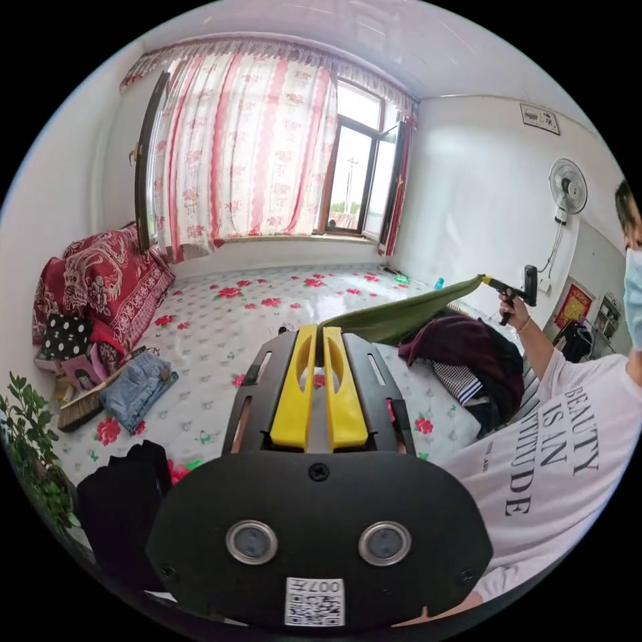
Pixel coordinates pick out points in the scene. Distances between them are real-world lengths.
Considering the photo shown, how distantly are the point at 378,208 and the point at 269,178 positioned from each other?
1.46 meters

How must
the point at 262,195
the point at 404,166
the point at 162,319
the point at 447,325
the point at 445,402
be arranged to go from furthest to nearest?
the point at 404,166 > the point at 262,195 > the point at 162,319 > the point at 447,325 > the point at 445,402

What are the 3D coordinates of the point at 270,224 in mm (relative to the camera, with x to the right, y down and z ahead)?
(-549, -1037, 1721)

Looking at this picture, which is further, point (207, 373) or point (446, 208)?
point (446, 208)

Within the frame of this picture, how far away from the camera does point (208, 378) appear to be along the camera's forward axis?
0.73m

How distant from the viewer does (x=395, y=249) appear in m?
2.54

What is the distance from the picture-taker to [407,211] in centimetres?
216.0

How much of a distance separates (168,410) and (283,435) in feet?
2.73

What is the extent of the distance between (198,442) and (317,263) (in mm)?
2076

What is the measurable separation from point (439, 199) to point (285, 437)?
105.98 inches

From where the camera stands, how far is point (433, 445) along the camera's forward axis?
1.864ft

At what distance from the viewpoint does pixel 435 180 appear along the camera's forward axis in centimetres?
166.1

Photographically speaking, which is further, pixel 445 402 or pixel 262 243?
pixel 262 243

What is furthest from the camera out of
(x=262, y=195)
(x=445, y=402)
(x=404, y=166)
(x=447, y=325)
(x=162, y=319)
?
(x=404, y=166)

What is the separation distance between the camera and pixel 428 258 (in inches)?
83.66

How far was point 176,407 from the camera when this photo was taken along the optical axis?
0.57 m

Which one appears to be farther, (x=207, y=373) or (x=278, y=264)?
(x=278, y=264)

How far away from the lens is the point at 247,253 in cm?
172.3

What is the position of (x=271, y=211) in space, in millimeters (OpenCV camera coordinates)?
(-523, -1139, 1640)

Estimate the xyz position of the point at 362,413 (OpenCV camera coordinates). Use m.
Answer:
(0.015, 0.035, 0.070)

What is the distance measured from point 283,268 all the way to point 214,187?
110.1cm

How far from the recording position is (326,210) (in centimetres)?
209.4

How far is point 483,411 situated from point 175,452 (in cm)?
133.5
